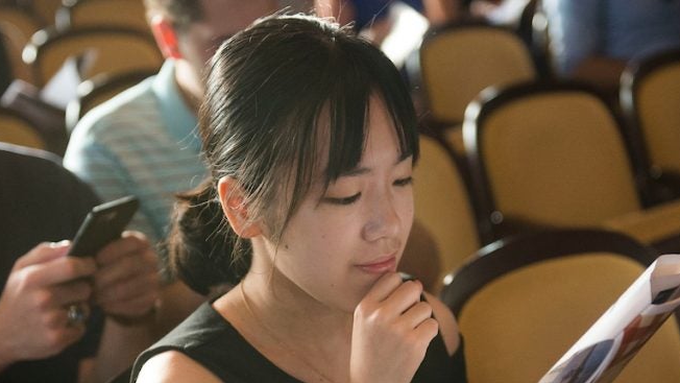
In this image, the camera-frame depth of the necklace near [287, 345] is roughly 5 ft.
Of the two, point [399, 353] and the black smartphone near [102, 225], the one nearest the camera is point [399, 353].
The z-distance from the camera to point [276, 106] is 5 ft.
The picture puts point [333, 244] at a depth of 5 ft.
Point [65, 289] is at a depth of 6 ft.
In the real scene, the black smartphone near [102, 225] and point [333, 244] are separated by 1 ft, point to point.
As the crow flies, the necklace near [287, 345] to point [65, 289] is 1 ft.
